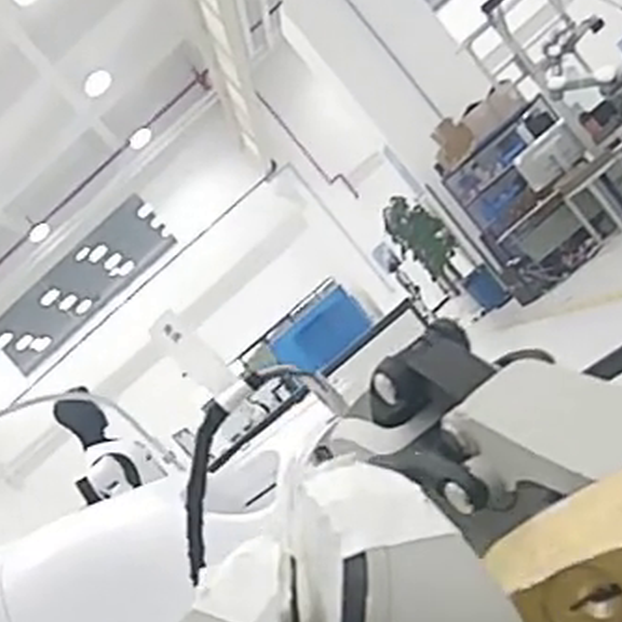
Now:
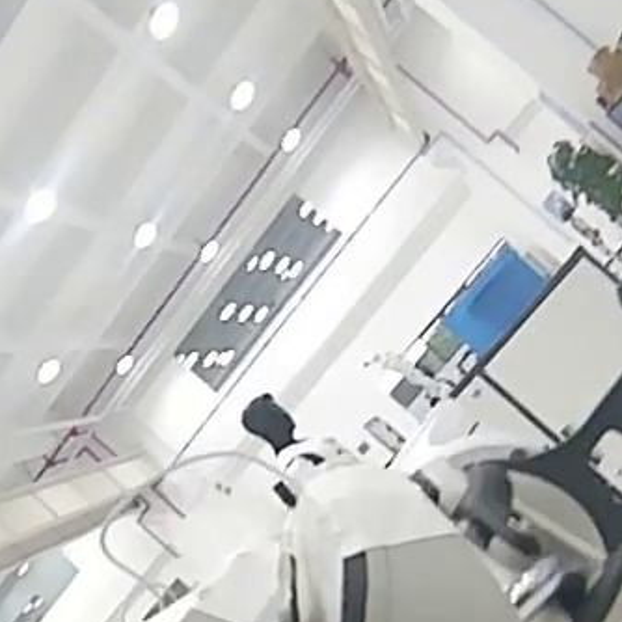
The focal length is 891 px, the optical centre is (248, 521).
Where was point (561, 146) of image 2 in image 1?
[397, 201]
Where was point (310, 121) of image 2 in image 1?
[161, 125]
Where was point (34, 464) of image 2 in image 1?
out of view
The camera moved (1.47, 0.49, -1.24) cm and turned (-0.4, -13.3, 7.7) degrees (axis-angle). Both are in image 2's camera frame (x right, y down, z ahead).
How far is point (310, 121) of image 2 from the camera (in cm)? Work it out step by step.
In image 1: (161, 125)
Lens distortion: small
Corrected for the turn = (161, 125) rotated by (0.4, 13.3, -7.7) degrees = (315, 120)
Shift in x = 315 - 310 = 5 px, too small to triangulate
Estimated depth: about 618.3 cm
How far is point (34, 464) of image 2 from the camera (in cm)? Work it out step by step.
In image 1: out of view, so can't triangulate
Estimated depth: about 679.1 cm
